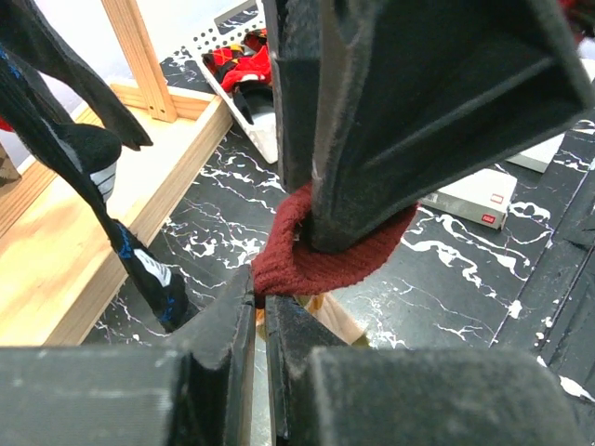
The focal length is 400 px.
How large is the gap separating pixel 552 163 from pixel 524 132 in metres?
0.50

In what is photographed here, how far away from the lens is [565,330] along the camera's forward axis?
0.41 m

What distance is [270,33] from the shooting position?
0.12m

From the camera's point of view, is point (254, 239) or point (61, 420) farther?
point (254, 239)

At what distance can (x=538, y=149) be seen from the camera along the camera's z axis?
513 millimetres

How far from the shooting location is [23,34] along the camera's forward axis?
292 millimetres

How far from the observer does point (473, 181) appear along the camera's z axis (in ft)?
1.56

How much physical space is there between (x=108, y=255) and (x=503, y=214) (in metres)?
0.45

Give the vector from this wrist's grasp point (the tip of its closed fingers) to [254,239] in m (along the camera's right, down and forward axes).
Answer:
(-0.041, 0.001, 0.355)

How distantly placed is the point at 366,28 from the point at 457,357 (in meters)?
0.06

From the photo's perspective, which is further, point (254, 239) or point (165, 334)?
point (254, 239)

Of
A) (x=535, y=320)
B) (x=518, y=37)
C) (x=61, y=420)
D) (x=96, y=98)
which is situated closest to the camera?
(x=61, y=420)

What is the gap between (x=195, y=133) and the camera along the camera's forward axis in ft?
1.82

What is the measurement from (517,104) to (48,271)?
1.829ft

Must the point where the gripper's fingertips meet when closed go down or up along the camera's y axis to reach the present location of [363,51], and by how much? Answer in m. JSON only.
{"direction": "up", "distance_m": 0.050}

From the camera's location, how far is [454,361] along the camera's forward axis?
0.110 feet

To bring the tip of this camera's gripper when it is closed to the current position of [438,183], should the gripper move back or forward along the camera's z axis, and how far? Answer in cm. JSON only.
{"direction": "back", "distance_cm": 3.6}

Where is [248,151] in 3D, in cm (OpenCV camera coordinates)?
(-7.3, -10.5, 59.2)

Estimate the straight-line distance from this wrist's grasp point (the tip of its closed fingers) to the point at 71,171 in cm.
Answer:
19.1

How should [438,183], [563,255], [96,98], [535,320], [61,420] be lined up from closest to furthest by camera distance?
[61,420], [438,183], [96,98], [535,320], [563,255]

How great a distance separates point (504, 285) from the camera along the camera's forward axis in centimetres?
43.9

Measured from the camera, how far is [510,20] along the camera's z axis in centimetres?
8.3

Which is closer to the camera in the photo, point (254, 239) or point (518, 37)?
point (518, 37)

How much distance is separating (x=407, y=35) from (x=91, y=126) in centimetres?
30.1

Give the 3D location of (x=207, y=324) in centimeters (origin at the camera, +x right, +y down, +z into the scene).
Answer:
(-2.0, 2.3, 8.8)

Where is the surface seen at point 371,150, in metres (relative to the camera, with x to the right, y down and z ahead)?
(0.018, -0.018, 0.100)

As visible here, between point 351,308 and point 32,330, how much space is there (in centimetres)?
37.8
